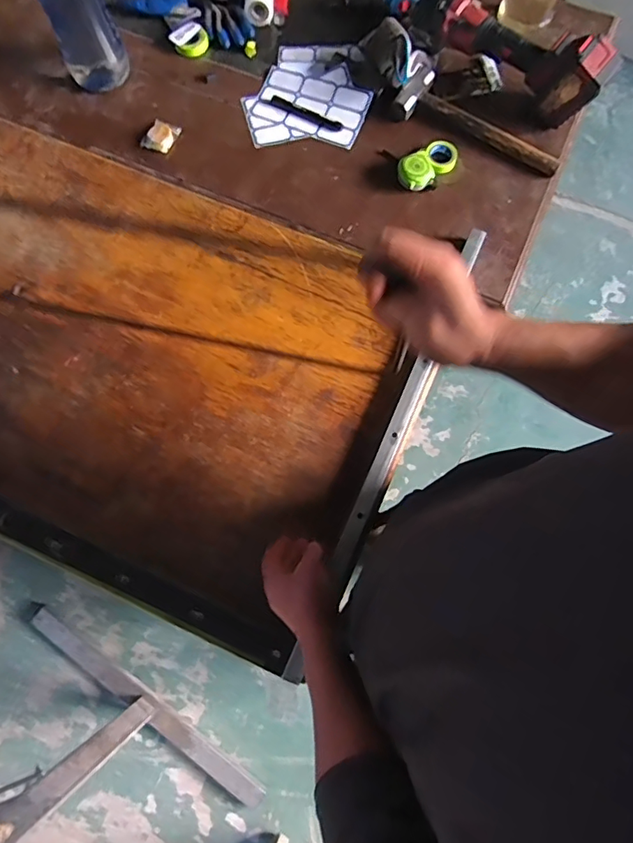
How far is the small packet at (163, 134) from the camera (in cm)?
90.6
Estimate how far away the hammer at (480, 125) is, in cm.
87.5
